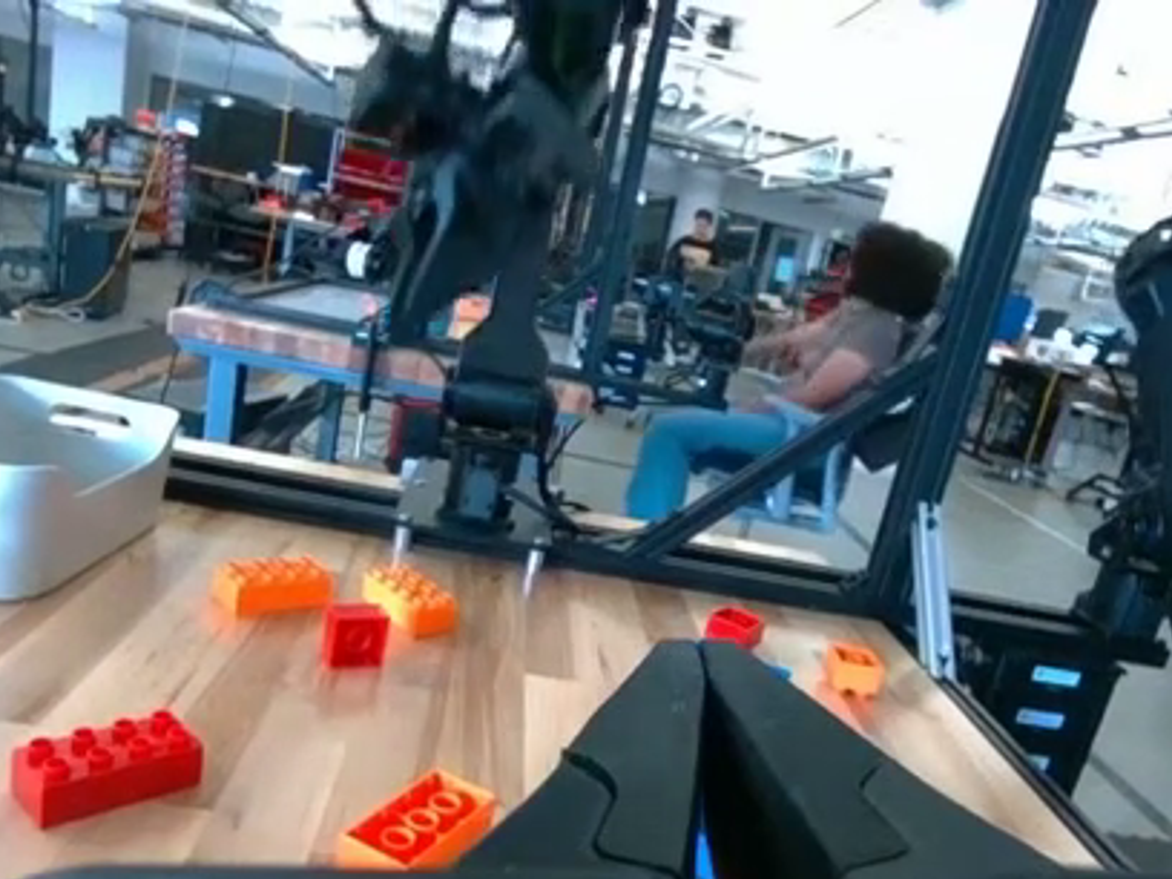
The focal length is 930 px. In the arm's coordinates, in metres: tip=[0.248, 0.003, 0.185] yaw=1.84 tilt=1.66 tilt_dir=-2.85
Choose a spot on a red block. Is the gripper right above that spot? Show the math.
Red block: at (124, 762)
Where the gripper would land: below the picture
Error right in the picture ≈ -0.183 m
Error up in the picture ≈ 0.240 m
Picture right, in the arm's axes = (cos(yaw), sin(yaw)) = (cos(1.84), sin(1.84)) = (-0.266, 0.964)
Picture up, in the arm's axes = (-sin(yaw), cos(yaw)) = (-0.964, -0.266)
Move = error right × picture right + error up × picture up = -0.183 × (-0.266, 0.964) + 0.240 × (-0.964, -0.266) = (-0.183, -0.240) m
Goal = tip + move = (0.248, 0.003) + (-0.183, -0.240) = (0.065, -0.237) m
Distance to move = √((-0.183)² + (-0.240)²) = 0.302 m
Lined up (within 0.02 m)? 0.302 ≥ 0.02, so no
